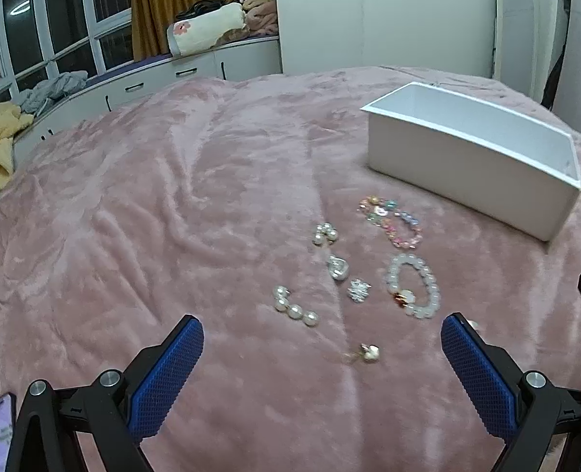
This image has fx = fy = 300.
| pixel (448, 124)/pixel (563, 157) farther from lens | Pixel (448, 124) |
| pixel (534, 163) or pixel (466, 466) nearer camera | Pixel (466, 466) |
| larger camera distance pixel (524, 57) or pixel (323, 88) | Pixel (524, 57) |
